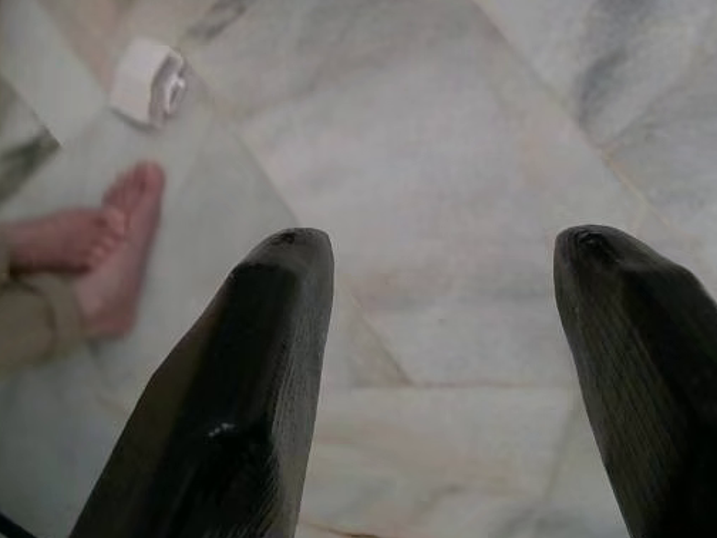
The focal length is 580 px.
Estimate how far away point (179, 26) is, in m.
0.761
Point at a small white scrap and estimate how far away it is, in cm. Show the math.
Location: (148, 84)
Edge pixels: (136, 122), (162, 44)
Size in the image = √((162 - 136)² + (122 - 44)²) = 82 px
True size ≈ 10.8 cm
Distance = focal length × true size / size in the image = 580 × 10.8 / 82 = 76.4 cm
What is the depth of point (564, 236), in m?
0.099
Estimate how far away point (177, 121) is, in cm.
75.5
